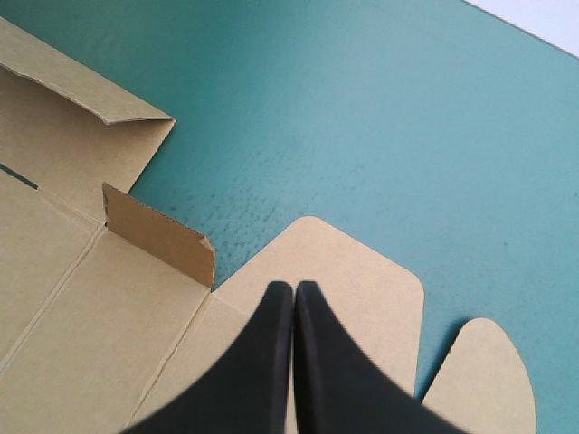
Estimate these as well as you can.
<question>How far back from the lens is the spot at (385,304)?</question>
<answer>37.3 cm.</answer>
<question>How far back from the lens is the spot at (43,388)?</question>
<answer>32.4 cm.</answer>
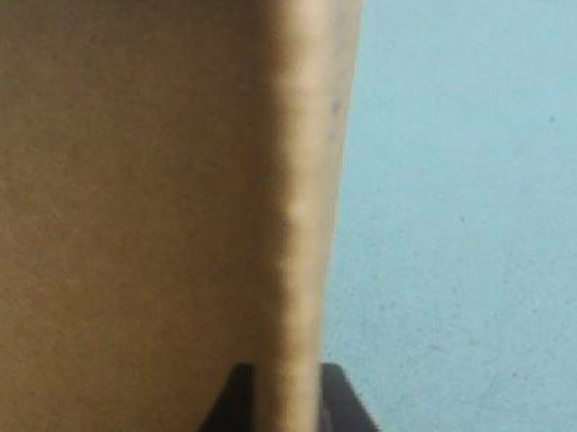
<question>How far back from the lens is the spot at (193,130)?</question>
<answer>16.8 cm.</answer>
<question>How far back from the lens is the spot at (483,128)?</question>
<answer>43.4 cm.</answer>
